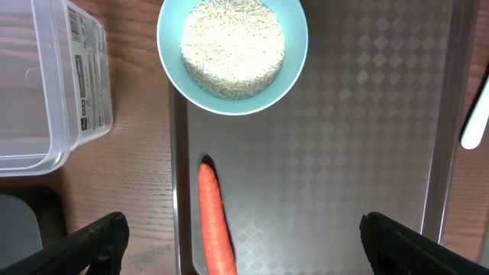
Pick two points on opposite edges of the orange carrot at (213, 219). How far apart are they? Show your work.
Actual size ≈ 2.3 cm
Edge pixels: (201, 222), (224, 218)
Size in pixels = √((224 − 201)² + (222 − 218)²) = 23 px
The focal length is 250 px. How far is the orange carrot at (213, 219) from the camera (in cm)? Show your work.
Distance from the camera = focal length × actual size ÷ size in pixels = 250 × 2.3 ÷ 23 = 25.0 cm
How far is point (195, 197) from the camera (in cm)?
26.2
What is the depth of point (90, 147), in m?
0.249
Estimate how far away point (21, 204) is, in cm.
21.4
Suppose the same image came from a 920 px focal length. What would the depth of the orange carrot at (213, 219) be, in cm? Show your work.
Distance from the camera = focal length × actual size ÷ size in pixels = 920 × 2.3 ÷ 23 = 92.0 cm
